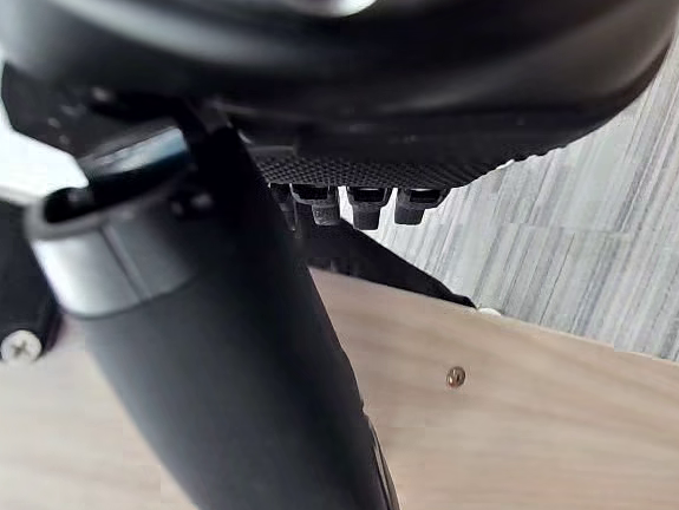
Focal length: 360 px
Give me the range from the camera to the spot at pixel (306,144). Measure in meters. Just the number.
0.062
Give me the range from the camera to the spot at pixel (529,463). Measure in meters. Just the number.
0.109
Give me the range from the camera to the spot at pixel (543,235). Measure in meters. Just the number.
0.861
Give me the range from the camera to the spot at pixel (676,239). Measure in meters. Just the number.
0.603
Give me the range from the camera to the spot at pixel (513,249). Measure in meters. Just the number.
0.942
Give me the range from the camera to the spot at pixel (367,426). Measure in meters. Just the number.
0.074
